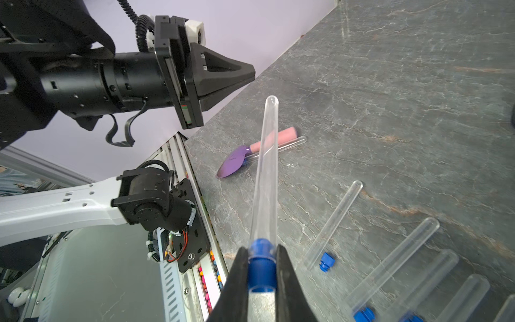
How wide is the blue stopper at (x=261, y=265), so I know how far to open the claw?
Roughly 12 mm.

